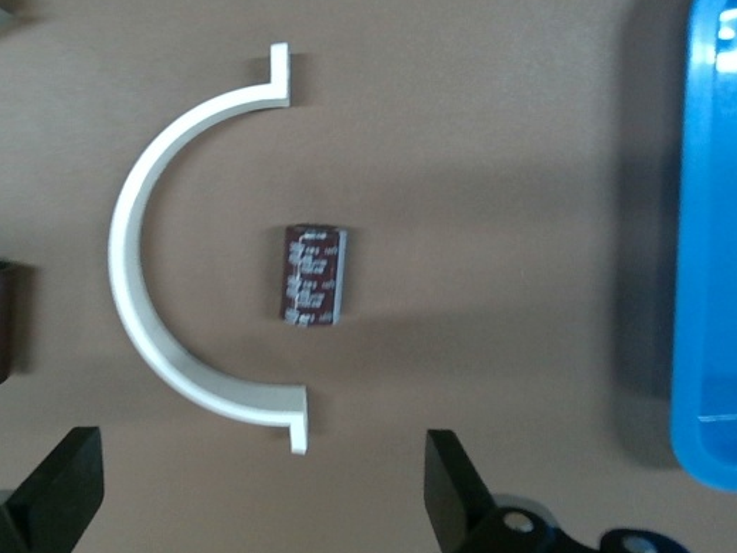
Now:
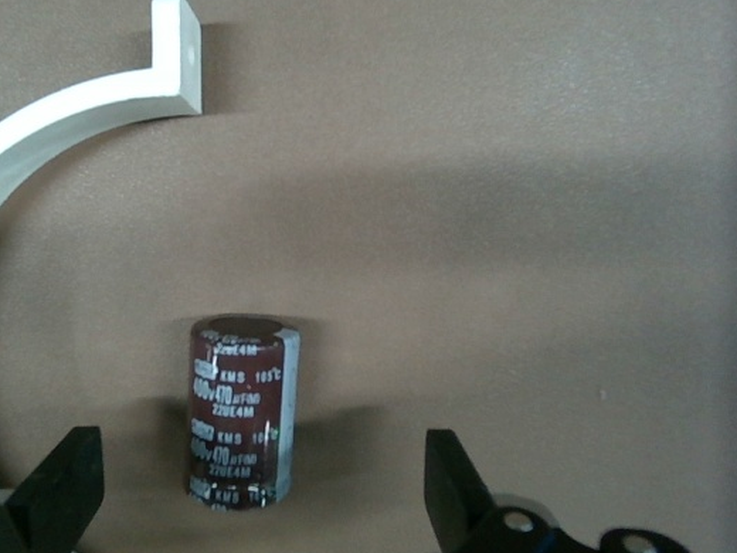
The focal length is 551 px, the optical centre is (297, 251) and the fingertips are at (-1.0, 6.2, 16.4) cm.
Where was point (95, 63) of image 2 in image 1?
[227, 76]
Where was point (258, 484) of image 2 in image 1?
[324, 313]
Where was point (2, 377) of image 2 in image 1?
[171, 259]
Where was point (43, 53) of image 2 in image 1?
[197, 70]
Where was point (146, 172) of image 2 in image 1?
[256, 139]
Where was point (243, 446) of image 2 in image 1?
[317, 289]
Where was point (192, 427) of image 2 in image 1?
[287, 281]
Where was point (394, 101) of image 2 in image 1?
[401, 99]
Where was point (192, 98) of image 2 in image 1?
[287, 99]
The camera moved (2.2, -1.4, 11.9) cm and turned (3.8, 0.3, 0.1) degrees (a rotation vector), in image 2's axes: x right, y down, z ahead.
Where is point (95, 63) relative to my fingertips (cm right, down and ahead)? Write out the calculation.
Match in image 1: (227, 76)
Lens distortion: small
Without the rotation = (227, 76) rotated by (-3.8, -0.3, -0.1) degrees = (225, 115)
Shift in x = 225 − 95 = 130 px
Pixels from centre = 225 − 297 = -72 px
Depth = (focal length × move right − pixels from centre × move ahead) / shift = (551 × 2.2 − (-72) × 11.9) / 130 = (1212.2 − (-856.8)) / 130 = 2069 / 130 = 15.9 cm
Right of the camera = (x − centre x) × depth / focal length = (95 − 297) × 15.9 / 551 = -5.8 cm
Down from the camera = (y − centre y) × depth / focal length = (63 − 251) × 15.9 / 551 = -5.4 cm
From the fingertips = (right, down, depth) − fingertips = (-5.8, -5.4, 15.9) − (-1.0, 6.2, 16.4) = (-4.8, -11.6, -0.5) cm
Is that point where the fingertips would close? no
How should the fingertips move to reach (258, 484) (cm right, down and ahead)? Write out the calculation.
Match in image 1: (324, 313)
Lens distortion: small
Without the rotation = (324, 313) rotated by (-3.8, -0.3, -0.1) degrees = (321, 350)
Shift in y = 350 − 484 = -134 px
Pixels from centre = 350 − 251 = 99 px
Depth = (focal length × move down − pixels from centre × move ahead) / shift = (551 × (-1.4) − 99 × 11.9) / (-134) = (-771.4 − 1178.1) / (-134) = -1949.5 / (-134) = 14.5 cm
Right of the camera = (x − centre x) × depth / focal length = (258 − 297) × 14.5 / 551 = -1.0 cm
Down from the camera = (y − centre y) × depth / focal length = (484 − 251) × 14.5 / 551 = 6.1 cm
From the fingertips = (right, down, depth) − fingertips = (-1.0, 6.1, 14.5) − (-1.0, 6.2, 16.4) = (0.0, -0.1, -1.9) cm
Is that point where the fingertips would close? yes
